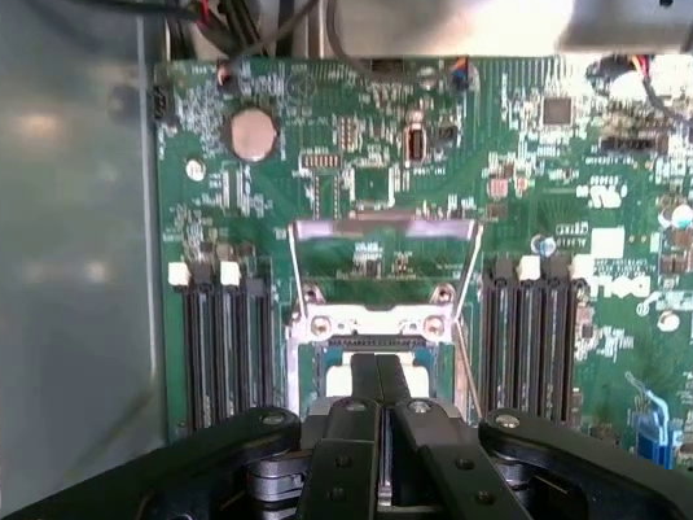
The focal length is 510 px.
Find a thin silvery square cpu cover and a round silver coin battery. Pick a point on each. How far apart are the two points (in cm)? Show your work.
Thin silvery square cpu cover: pixel (385, 224), depth: about 20.8 cm
Round silver coin battery: pixel (253, 132), depth: about 20.2 cm
Difference in the image plane: about 6.4 cm
Depth difference = 20.8 - 20.2 = 0.6 cm
Total distance = sqrt(difference in the image plane^2 + depth difference^2) = sqrt(6.4^2 + 0.6^2) = 6.4 cm
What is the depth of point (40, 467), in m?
0.135
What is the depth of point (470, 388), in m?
0.211
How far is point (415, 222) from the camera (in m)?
0.208
